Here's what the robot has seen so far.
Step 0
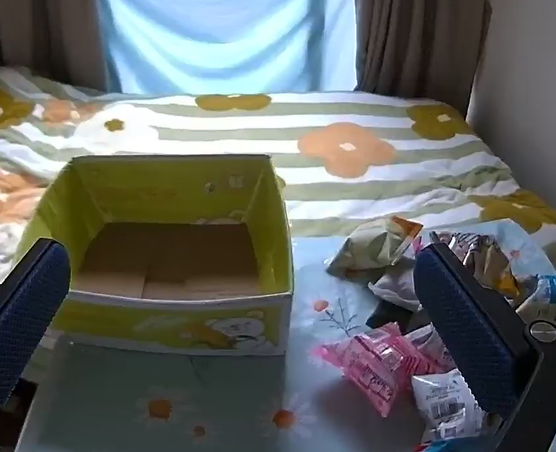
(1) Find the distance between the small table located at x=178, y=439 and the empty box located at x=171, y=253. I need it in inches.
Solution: 11.3 inches.
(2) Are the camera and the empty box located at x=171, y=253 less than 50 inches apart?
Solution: Yes.
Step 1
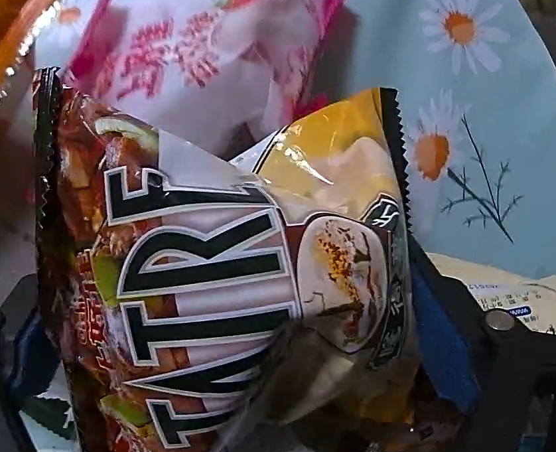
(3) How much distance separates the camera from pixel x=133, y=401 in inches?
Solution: 2.8 inches.
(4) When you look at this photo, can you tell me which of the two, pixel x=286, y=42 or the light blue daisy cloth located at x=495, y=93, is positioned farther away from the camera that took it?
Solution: The light blue daisy cloth located at x=495, y=93.
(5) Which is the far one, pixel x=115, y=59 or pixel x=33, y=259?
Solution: Pixel x=115, y=59.
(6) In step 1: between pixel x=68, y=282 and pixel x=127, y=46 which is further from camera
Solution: Pixel x=127, y=46.
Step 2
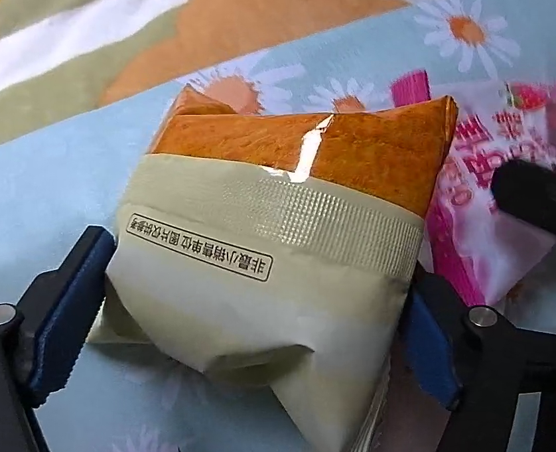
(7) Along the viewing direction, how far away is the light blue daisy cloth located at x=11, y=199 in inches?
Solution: 5.8 inches.
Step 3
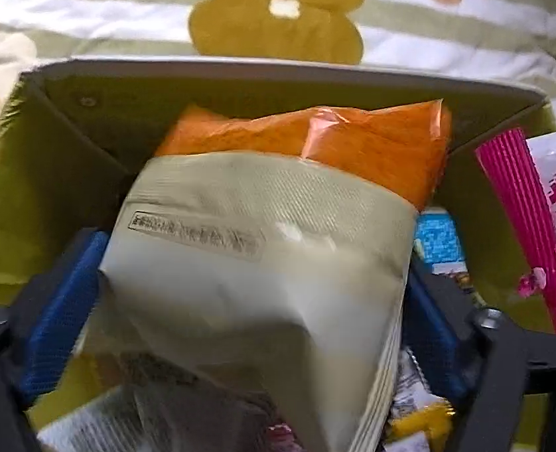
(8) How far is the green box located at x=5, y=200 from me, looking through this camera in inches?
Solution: 5.9 inches.
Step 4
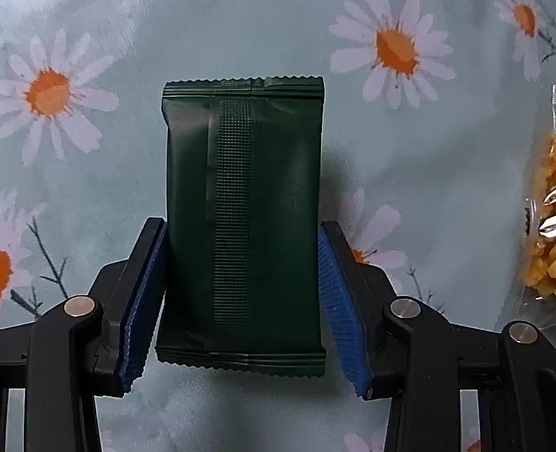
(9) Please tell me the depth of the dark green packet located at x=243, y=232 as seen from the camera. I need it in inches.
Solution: 4.6 inches.
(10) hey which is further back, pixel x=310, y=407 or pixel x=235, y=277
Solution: Pixel x=310, y=407.
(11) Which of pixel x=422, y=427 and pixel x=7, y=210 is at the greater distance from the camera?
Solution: Pixel x=7, y=210.
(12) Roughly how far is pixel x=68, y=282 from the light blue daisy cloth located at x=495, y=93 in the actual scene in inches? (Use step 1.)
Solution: 8.1 inches.
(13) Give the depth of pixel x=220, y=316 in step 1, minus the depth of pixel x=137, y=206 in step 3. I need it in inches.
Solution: -1.6 inches.
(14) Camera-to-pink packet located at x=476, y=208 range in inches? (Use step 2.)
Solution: 5.4 inches.
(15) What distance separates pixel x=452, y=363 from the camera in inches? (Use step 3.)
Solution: 3.0 inches.
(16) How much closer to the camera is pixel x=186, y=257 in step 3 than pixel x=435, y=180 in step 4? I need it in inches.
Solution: 2.7 inches.
